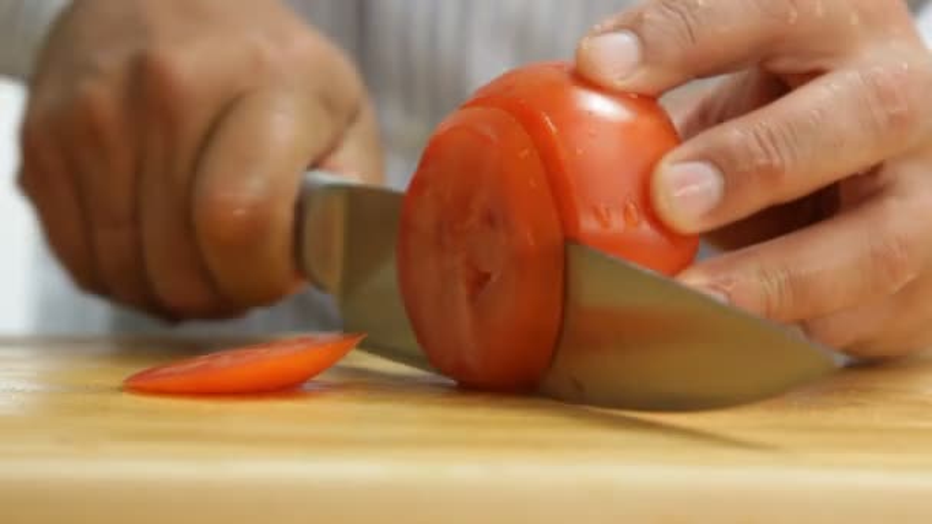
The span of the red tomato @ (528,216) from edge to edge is 7.8 cm.
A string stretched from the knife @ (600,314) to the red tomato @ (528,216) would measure 3.3 cm.
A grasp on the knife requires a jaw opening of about 4.1 cm.
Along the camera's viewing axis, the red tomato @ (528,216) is 46.9 cm out.
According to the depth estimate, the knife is 46.6 cm from the camera.
